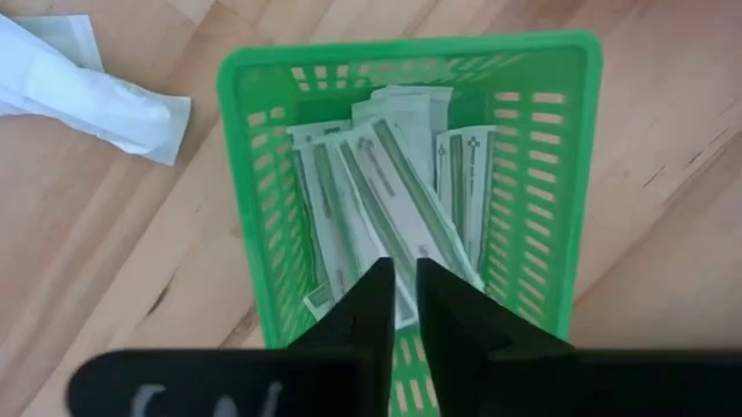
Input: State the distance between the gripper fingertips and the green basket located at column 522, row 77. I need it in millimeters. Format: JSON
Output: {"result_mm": 85}
